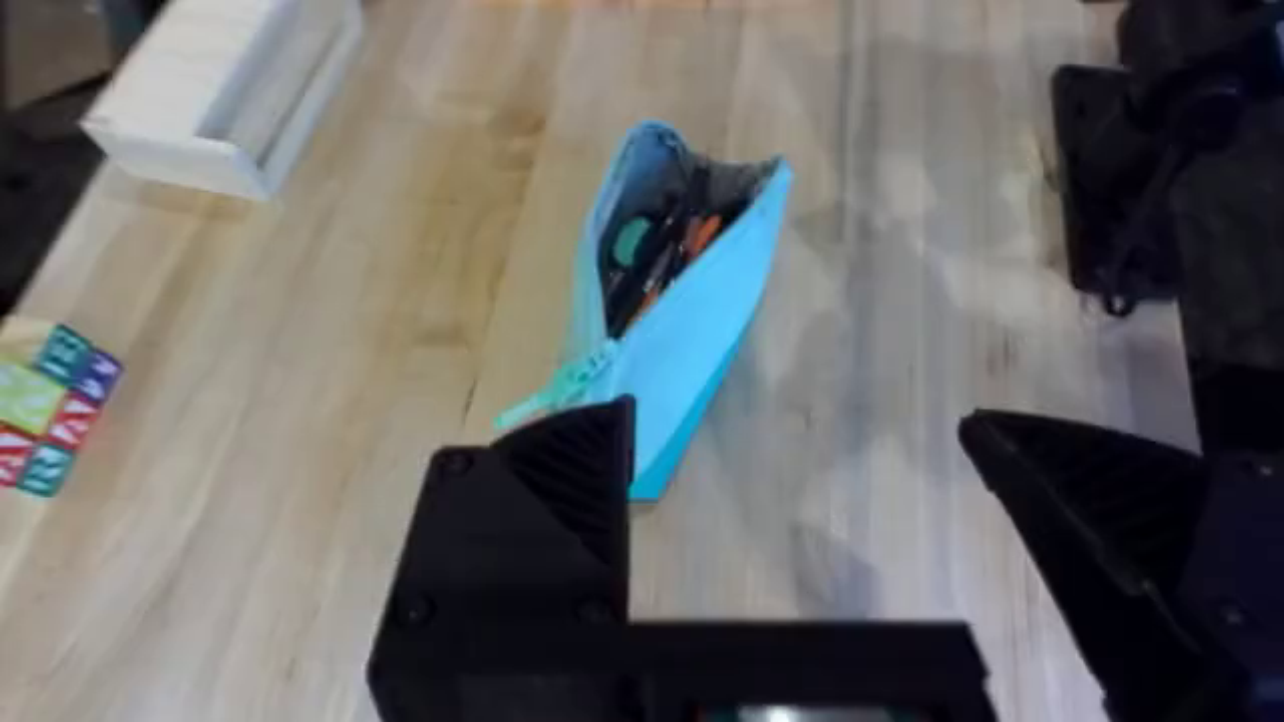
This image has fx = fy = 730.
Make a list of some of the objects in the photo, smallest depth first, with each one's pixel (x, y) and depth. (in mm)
1. light blue pencil case: [675, 357]; 395 mm
2. colorful letter block: [65, 353]; 424 mm
3. colorful letter block: [47, 468]; 424 mm
4. colorful letter block: [69, 428]; 436 mm
5. colorful letter block: [99, 378]; 451 mm
6. orange pen: [703, 233]; 471 mm
7. white wooden box: [215, 95]; 496 mm

